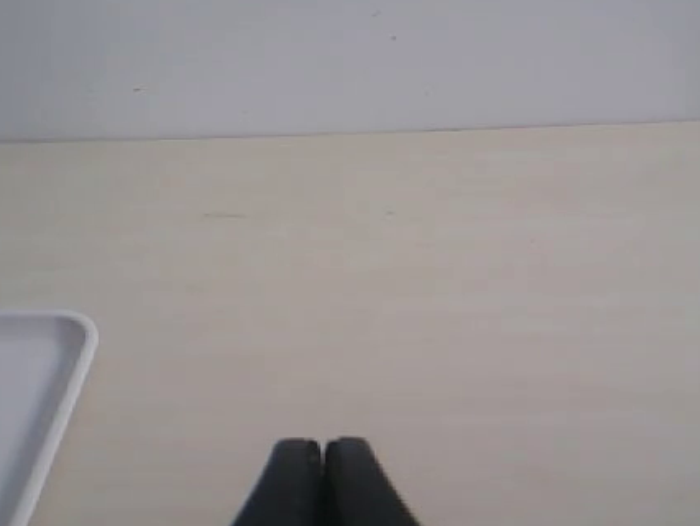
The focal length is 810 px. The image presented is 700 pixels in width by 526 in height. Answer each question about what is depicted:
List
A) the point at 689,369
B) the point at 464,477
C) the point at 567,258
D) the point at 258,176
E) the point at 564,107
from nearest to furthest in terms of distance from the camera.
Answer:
the point at 464,477 → the point at 689,369 → the point at 567,258 → the point at 258,176 → the point at 564,107

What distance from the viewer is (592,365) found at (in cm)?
40.8

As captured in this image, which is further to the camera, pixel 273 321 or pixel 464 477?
pixel 273 321

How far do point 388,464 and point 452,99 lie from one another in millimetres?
364

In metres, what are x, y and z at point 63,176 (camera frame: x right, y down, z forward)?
(-0.208, -0.063, 0.582)

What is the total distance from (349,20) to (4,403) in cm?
36.6

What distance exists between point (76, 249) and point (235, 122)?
0.19 meters

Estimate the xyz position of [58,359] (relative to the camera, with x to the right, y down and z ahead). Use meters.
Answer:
(-0.149, 0.049, 0.409)

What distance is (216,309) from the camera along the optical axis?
1.466 feet

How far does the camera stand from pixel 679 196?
56.1cm

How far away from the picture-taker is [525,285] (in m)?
0.47

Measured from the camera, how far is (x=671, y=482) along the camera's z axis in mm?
345

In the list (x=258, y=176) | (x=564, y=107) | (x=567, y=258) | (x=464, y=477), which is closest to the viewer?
(x=464, y=477)

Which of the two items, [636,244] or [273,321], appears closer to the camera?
[273,321]

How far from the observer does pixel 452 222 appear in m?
0.53

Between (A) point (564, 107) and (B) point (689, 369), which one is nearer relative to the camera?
(B) point (689, 369)

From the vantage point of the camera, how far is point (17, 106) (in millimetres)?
623

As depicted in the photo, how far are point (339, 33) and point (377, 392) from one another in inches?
12.45

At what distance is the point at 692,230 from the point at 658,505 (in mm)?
237

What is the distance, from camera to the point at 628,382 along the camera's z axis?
0.40m

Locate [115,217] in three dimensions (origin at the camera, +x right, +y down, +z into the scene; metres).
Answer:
(-0.155, -0.030, 0.532)

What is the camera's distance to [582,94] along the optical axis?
0.64m

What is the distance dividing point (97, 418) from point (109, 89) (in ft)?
1.07
